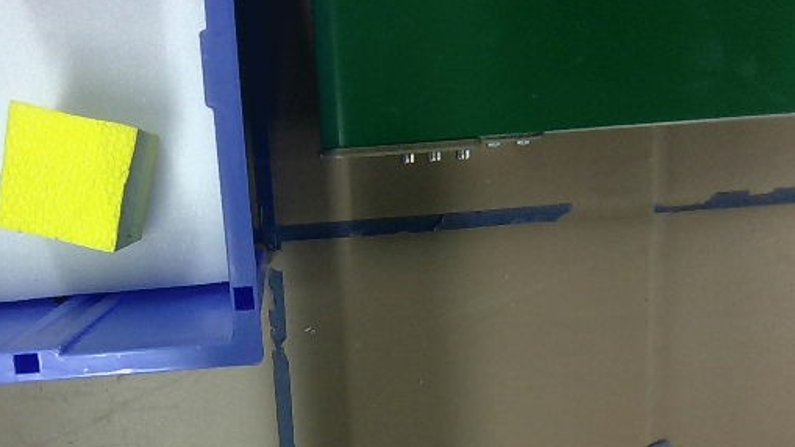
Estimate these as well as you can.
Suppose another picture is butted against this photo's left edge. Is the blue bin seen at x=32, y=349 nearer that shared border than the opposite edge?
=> yes
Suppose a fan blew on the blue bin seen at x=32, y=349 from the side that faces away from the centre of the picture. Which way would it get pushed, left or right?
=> right
